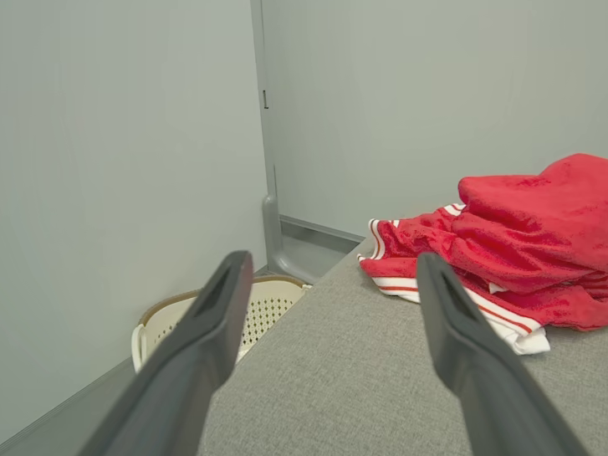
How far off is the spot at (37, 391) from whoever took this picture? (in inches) 23.2 in
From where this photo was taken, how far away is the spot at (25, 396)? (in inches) 22.7 in
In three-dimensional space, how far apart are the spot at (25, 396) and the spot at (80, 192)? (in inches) 12.0 in
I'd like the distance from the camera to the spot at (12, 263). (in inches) 20.6 in
